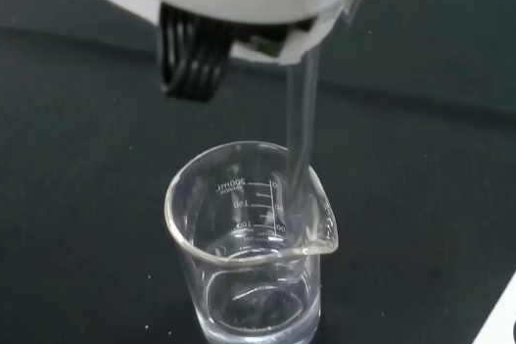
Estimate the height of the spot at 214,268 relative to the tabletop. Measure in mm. 87mm
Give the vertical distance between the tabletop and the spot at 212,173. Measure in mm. 85mm
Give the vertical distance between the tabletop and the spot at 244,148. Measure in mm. 95mm
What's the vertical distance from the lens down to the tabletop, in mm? 290mm
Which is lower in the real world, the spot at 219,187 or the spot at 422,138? the spot at 422,138
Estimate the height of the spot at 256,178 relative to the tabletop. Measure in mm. 75mm
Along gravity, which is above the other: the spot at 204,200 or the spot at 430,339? the spot at 204,200
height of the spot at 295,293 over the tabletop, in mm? 58mm
